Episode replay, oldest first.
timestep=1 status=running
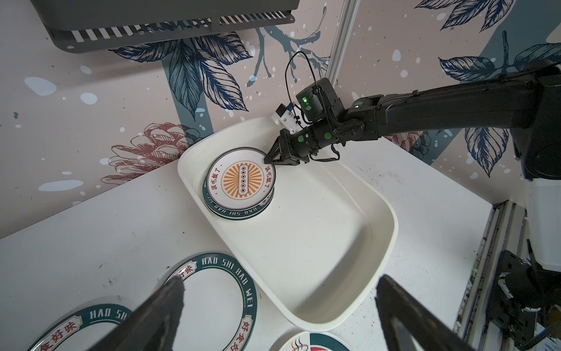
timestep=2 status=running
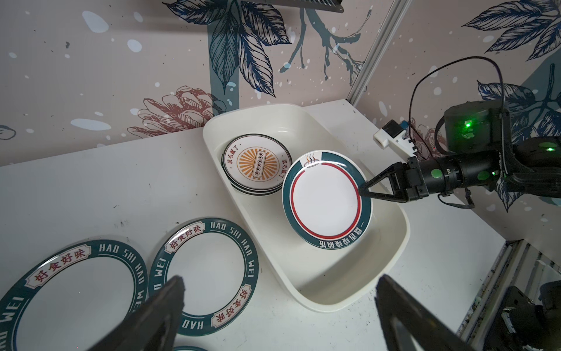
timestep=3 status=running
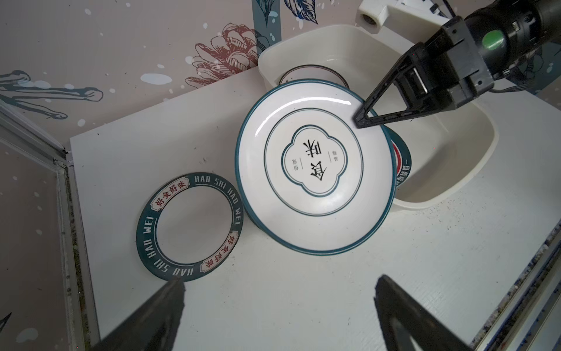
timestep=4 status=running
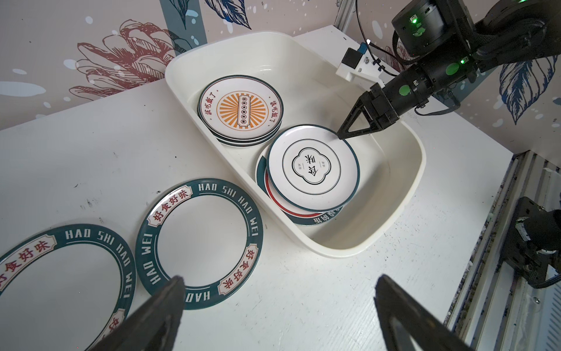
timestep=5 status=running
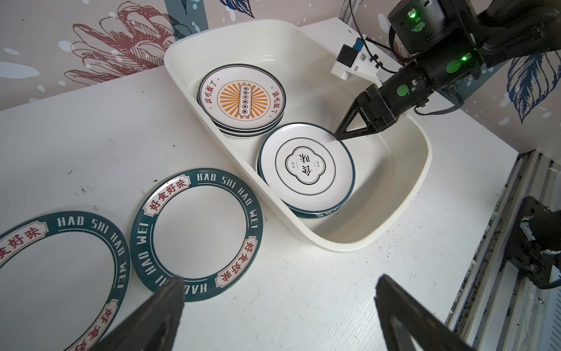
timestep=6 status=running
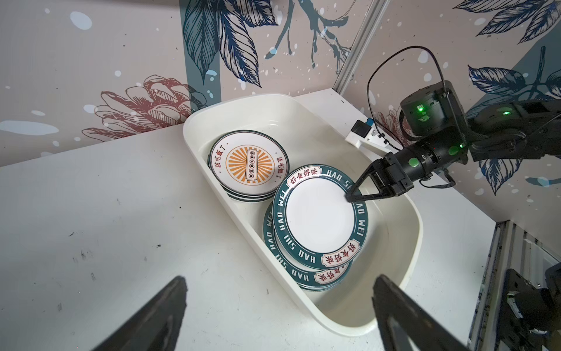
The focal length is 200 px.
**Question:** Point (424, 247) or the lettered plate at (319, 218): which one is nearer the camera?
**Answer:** the lettered plate at (319, 218)

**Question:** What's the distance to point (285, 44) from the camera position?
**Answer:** 23 inches

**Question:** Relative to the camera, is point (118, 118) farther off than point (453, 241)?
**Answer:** nope

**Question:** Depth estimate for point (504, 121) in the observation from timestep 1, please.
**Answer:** 10 inches

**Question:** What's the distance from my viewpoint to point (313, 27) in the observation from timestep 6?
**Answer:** 24 inches

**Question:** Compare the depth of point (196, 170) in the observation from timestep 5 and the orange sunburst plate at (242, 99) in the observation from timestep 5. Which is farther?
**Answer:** the orange sunburst plate at (242, 99) in the observation from timestep 5

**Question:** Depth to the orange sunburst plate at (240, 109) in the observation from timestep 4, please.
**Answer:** 17 inches

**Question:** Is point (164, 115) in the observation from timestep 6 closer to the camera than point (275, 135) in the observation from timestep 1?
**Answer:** yep

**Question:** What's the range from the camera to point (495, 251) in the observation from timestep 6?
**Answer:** 21 inches

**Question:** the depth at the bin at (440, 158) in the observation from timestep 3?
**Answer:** 17 inches

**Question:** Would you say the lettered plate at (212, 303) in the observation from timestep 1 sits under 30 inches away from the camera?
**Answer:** yep

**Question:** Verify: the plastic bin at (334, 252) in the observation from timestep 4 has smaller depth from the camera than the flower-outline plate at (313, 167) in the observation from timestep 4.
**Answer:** yep

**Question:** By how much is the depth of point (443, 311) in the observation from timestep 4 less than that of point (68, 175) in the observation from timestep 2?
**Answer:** 4 inches

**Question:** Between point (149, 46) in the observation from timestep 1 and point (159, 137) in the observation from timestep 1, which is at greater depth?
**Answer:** point (159, 137) in the observation from timestep 1

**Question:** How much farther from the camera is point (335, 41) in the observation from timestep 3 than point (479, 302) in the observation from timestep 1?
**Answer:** 5 inches

